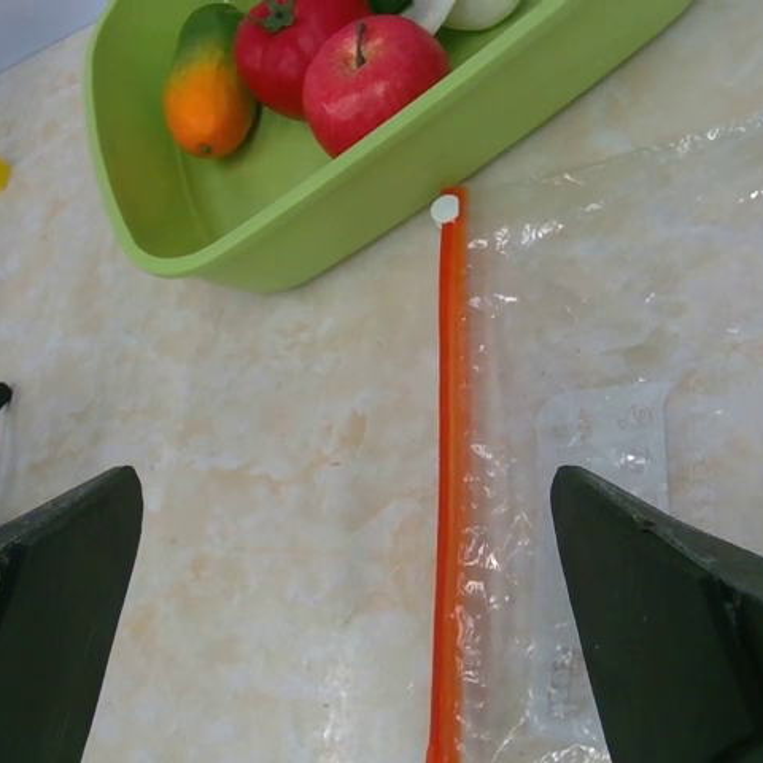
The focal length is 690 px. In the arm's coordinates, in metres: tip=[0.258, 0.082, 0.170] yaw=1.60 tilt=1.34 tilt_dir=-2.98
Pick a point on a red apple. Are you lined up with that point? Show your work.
Red apple: at (380, 62)
Spot straight below the gripper: (549, 584)
Offset right in the image ≈ -0.033 m
Offset up in the image ≈ 0.235 m
Image right, in the arm's axes = (cos(yaw), sin(yaw)) = (cos(1.60), sin(1.60)) = (-0.029, 1.000)
Image up, in the arm's axes = (-sin(yaw), cos(yaw)) = (-1.000, -0.029)
Move = offset right · image right + offset up · image up = -0.033 · (-0.029, 1.000) + 0.235 · (-1.000, -0.029) = (-0.234, -0.040) m
New position = tip + move = (0.258, 0.082) + (-0.234, -0.040) = (0.024, 0.042) m
Length of the move = √((-0.234)² + (-0.040)²) = 0.237 m
Lined up (within 0.02 m)? 0.237 ≥ 0.02, so no
